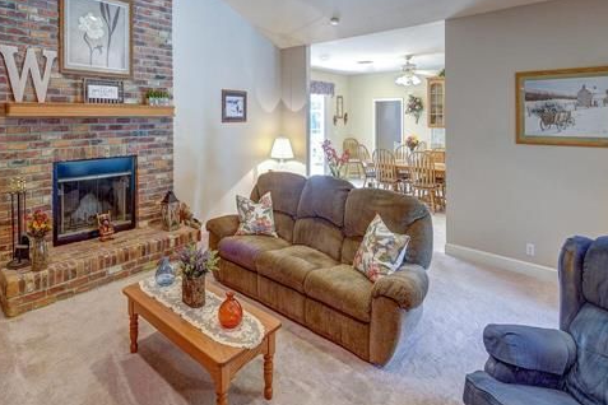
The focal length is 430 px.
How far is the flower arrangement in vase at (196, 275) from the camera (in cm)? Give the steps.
Edges: (199, 242), (191, 308)
Real size ≈ 39.0 cm
Size in the image = sqrt((199 - 191)^2 + (308 - 242)^2) = 66 px
Depth = focal length * real size / size in the image = 430 * 39.0 / 66 = 254.1 cm
